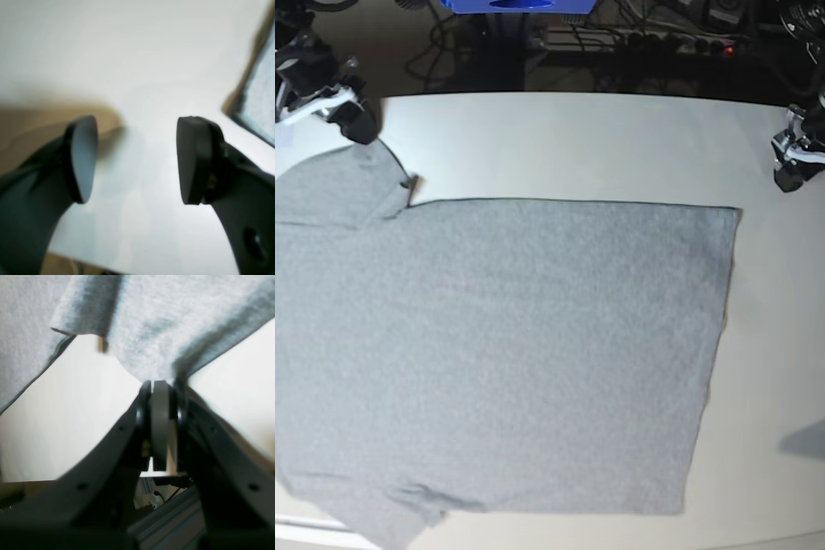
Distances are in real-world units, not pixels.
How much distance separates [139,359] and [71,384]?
99mm

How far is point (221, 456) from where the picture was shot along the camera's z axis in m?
0.065

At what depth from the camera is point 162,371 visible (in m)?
0.123

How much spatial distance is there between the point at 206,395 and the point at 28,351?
26.0 centimetres

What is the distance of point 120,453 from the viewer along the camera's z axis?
0.071 metres

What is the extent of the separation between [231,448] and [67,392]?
189mm

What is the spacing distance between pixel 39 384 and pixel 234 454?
0.263 meters

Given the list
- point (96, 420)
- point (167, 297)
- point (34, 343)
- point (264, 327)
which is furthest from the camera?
point (34, 343)

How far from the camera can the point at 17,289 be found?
0.960ft

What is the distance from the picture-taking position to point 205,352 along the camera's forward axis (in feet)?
0.340

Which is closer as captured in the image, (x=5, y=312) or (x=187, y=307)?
(x=187, y=307)

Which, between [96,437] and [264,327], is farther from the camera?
[96,437]

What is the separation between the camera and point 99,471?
0.213 feet

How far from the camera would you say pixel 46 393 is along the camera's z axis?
265 mm

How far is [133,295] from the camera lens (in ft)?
0.447

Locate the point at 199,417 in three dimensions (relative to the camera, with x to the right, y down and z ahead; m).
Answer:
(0.026, 0.002, 0.086)

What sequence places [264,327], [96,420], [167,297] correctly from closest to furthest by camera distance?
[264,327] → [167,297] → [96,420]

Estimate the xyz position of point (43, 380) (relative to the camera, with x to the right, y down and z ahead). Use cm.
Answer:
(-10.9, -3.7, 26.6)

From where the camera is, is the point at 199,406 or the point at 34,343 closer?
the point at 199,406

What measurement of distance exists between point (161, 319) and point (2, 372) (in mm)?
357

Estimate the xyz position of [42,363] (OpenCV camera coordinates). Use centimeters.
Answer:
(-10.7, -5.6, 26.0)

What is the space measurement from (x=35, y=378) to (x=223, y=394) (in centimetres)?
25.5

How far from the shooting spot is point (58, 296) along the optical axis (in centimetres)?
21.1
